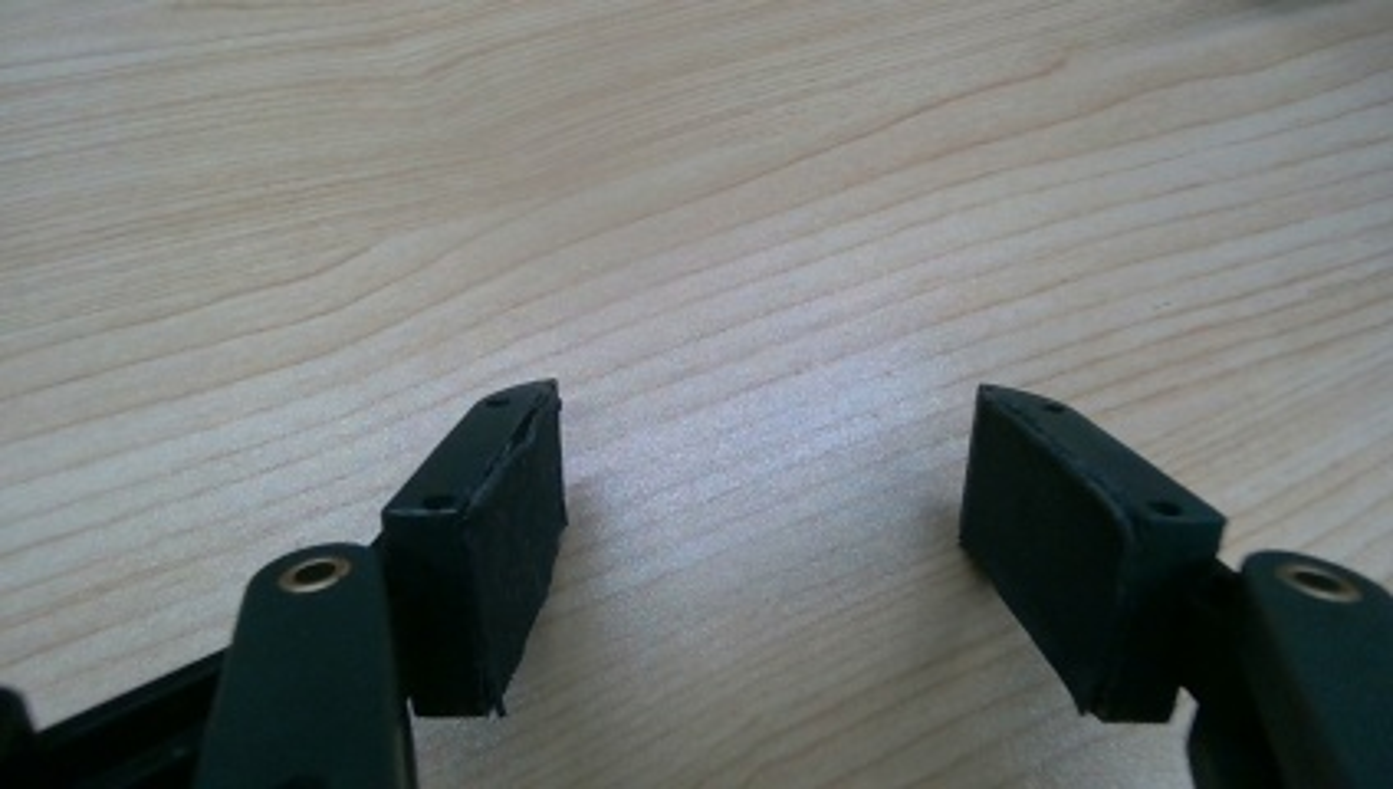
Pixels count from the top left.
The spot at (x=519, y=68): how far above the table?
0.000 m
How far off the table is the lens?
0.103 m
